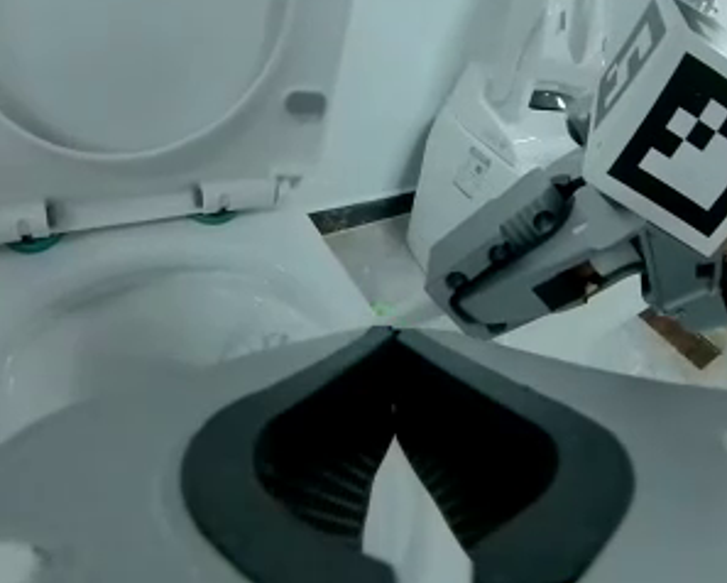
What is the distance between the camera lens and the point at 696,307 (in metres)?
0.147

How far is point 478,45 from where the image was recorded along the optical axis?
0.706m

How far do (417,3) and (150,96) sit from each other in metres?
0.559

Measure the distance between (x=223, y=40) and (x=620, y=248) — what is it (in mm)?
296

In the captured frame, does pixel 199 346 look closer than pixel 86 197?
No

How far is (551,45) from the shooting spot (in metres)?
0.536

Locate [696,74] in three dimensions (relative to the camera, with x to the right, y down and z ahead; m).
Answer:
(0.106, -0.058, 0.076)

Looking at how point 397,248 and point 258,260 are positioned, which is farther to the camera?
point 397,248

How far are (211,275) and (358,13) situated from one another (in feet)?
1.601

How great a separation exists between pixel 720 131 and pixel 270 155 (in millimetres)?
328

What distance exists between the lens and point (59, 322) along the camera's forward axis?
0.987 feet

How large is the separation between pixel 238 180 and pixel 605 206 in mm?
302

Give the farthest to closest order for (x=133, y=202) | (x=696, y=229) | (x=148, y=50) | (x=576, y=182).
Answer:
(x=133, y=202) > (x=148, y=50) > (x=576, y=182) > (x=696, y=229)

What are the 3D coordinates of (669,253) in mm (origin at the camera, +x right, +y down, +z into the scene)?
(127, -6, 130)

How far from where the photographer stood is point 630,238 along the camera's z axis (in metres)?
0.133

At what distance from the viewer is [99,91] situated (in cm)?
20.9

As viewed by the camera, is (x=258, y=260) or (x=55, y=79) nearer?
(x=55, y=79)

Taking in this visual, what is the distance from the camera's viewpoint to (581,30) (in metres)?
0.636

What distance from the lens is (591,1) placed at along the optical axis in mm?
587

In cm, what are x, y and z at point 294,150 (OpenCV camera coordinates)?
(-6.8, -13.2, 33.4)

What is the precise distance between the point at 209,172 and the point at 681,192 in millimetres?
334

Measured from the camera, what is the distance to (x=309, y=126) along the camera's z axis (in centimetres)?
31.7

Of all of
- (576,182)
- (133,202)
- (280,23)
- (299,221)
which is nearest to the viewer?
(576,182)
